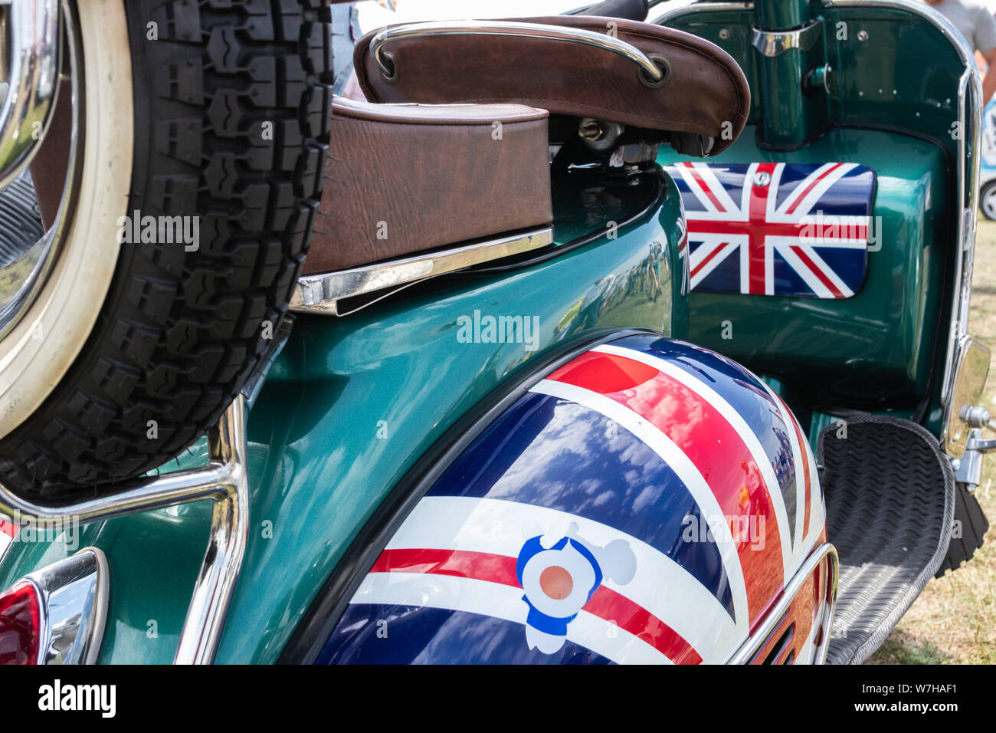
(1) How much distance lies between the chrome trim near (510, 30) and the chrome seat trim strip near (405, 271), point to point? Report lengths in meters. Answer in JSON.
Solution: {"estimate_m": 0.36}
